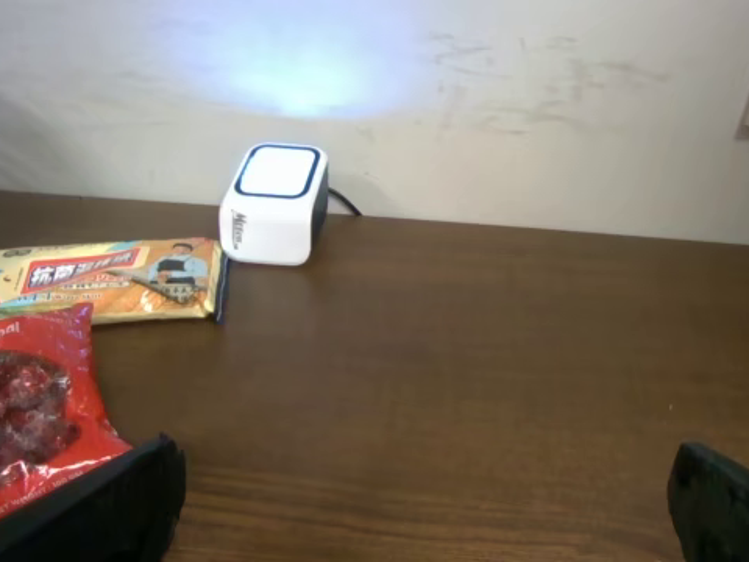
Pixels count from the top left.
how much to nudge the hand left or right for the red snack bag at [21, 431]
A) 0.207 m to the left B) 0.207 m to the right
Answer: A
How far ahead of the fingertips, in the direction they point, is the red snack bag?
A) 0.527 m B) 0.204 m C) 0.328 m D) 0.127 m
Answer: D
